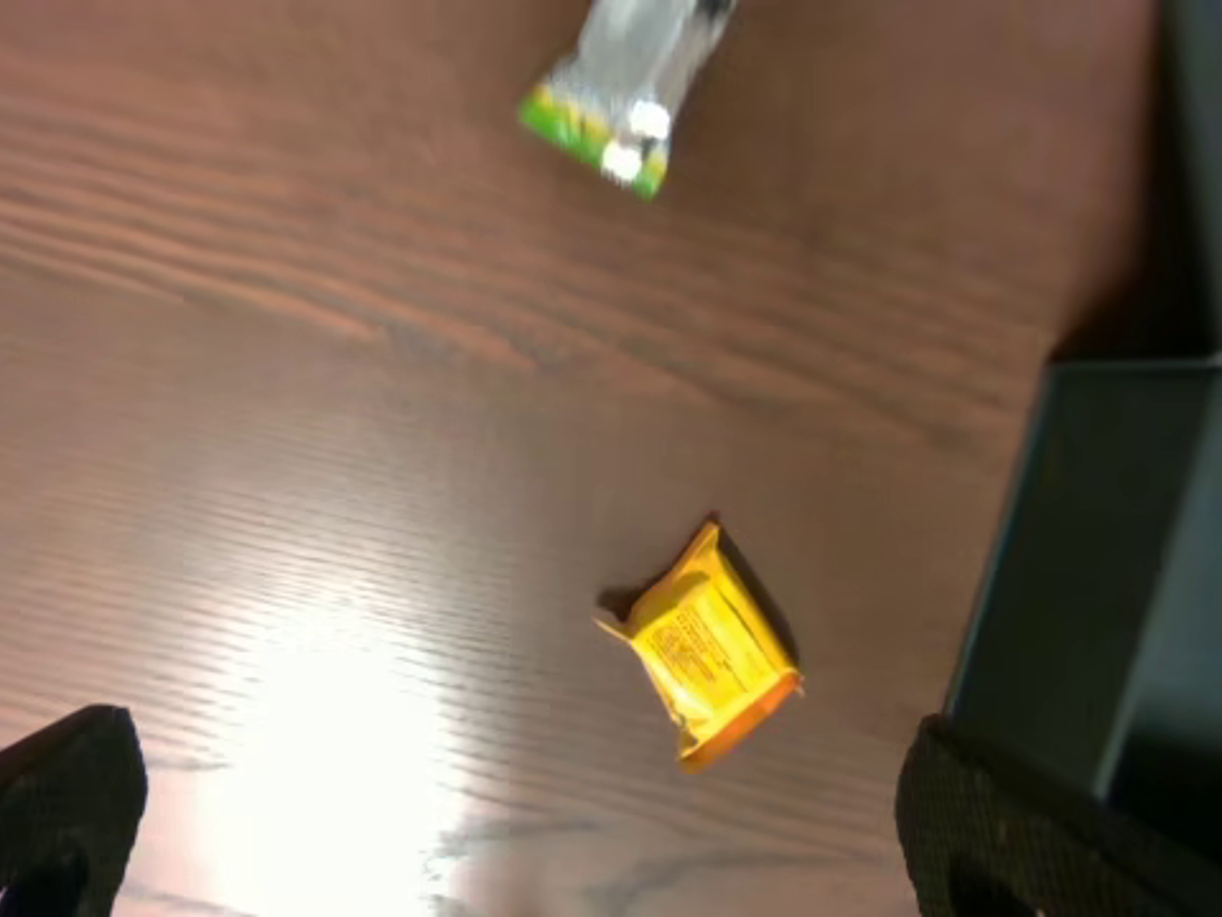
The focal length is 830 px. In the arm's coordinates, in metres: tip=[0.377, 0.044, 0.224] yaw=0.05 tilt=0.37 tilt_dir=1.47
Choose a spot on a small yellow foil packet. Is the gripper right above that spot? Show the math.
Small yellow foil packet: at (698, 632)
Where the gripper would land: (478, 489)
Error right in the image ≈ 0.083 m
Error up in the image ≈ -0.050 m
Image right, in the arm's axes = (cos(yaw), sin(yaw)) = (cos(0.05), sin(0.05)) = (0.999, 0.050)
Image up, in the arm's axes = (-sin(yaw), cos(yaw)) = (-0.050, 0.999)
Move = error right × image right + error up × image up = 0.083 × (0.999, 0.050) + (-0.050) × (-0.050, 0.999) = (0.085, -0.046) m
Target = tip + move = (0.377, 0.044) + (0.085, -0.046) = (0.462, -0.002) m
Length of the move = √(0.085² + (-0.046)²) = 0.097 m
Lined up (within 0.02 m)? 0.097 ≥ 0.02, so no
